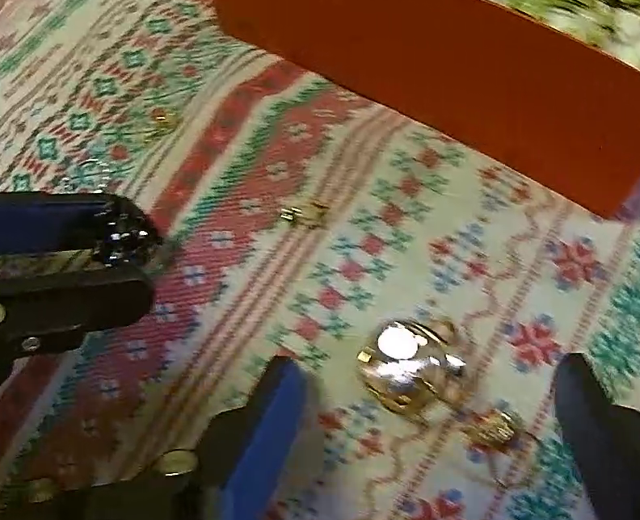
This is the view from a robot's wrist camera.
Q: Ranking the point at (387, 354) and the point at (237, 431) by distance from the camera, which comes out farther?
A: point at (387, 354)
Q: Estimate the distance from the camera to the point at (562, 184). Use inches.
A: 5.5
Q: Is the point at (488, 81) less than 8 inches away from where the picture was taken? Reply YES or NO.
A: YES
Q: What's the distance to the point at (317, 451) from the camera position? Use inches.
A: 4.8
